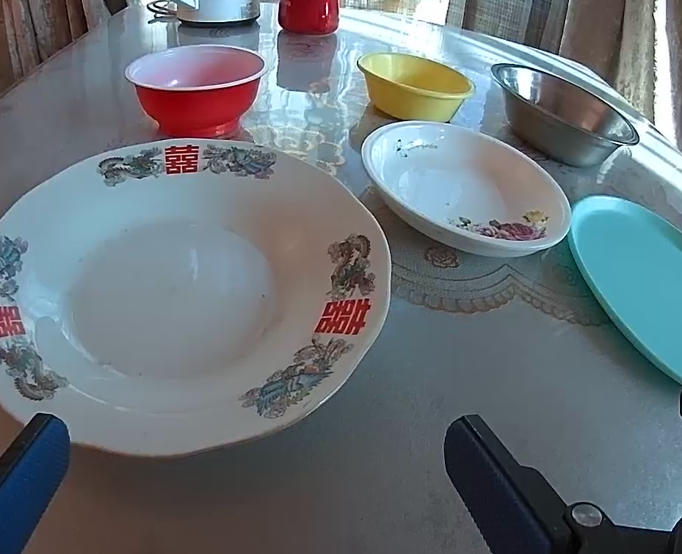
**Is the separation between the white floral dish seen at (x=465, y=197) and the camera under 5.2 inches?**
No.

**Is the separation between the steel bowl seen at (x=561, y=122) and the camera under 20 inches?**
Yes.

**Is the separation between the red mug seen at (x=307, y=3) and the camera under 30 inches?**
Yes.

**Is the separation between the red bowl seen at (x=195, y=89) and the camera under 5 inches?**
No.

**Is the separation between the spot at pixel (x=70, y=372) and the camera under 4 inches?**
No.

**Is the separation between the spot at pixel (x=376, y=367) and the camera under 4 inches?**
No.

